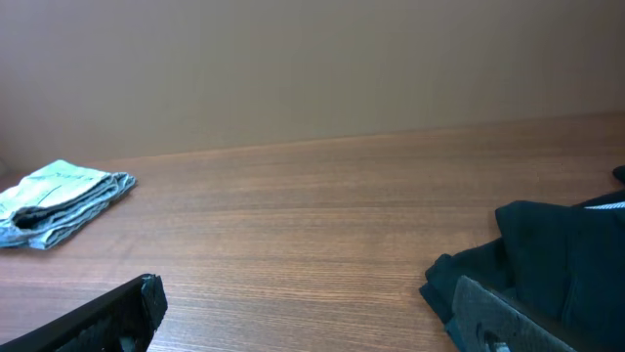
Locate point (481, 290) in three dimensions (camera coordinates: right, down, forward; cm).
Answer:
(4.5, 3.0, 8.2)

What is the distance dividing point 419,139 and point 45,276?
599 mm

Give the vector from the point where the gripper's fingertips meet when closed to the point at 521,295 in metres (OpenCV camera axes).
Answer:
(0.174, 0.063, 0.161)

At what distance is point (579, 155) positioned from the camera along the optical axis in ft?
1.404

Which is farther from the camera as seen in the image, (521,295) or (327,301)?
(327,301)

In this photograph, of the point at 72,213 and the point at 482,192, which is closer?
the point at 482,192

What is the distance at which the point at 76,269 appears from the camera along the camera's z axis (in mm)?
425

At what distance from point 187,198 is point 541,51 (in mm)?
607

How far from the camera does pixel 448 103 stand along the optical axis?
0.551 metres

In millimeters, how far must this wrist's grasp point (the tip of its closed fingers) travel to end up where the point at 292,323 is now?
224

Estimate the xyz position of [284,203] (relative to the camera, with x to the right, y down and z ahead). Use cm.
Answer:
(-3.6, 4.2, 46.4)

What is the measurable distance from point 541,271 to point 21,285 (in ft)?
1.976

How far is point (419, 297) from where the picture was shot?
0.954ft

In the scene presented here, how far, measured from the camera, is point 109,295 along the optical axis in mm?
74

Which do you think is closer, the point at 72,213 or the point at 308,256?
the point at 308,256

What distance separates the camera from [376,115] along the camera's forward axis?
58.8cm

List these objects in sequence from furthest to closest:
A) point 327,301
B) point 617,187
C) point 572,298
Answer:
1. point 617,187
2. point 327,301
3. point 572,298

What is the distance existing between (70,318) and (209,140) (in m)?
0.657

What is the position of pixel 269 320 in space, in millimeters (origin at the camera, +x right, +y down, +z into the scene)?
(-38, 138, 300)

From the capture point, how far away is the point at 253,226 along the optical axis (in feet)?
1.416

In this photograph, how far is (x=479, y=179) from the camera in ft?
1.397

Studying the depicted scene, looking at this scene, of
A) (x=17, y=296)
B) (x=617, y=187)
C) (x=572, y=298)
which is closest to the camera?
(x=572, y=298)

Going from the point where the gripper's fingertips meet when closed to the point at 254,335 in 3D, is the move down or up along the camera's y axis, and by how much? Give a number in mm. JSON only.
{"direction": "down", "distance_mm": 112}

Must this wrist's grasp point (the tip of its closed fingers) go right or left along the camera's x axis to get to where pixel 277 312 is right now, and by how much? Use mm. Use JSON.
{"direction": "left", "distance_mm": 30}

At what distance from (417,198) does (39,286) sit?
0.507 meters

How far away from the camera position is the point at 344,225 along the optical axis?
39.8 centimetres

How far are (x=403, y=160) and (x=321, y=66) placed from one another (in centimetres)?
21.8
